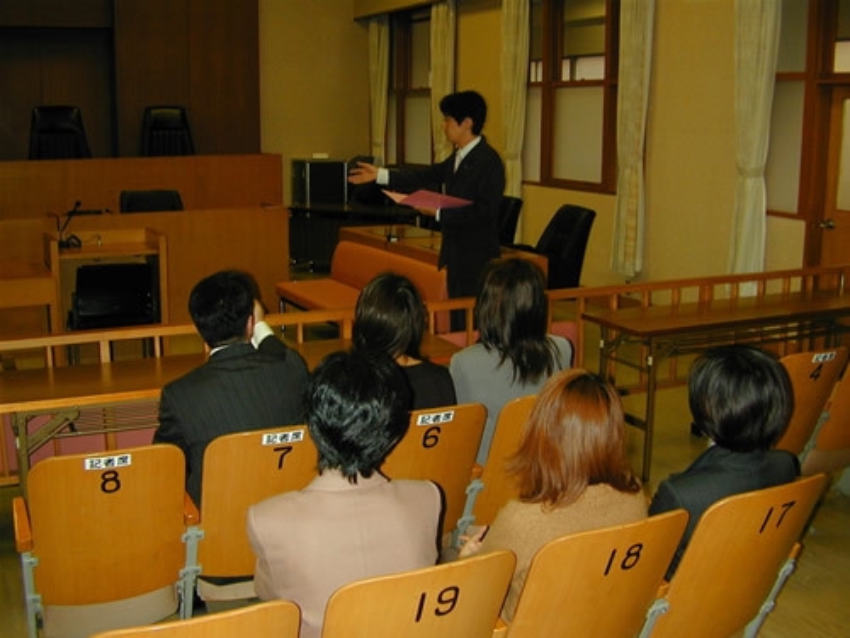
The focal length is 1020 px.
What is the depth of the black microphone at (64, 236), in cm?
657.4
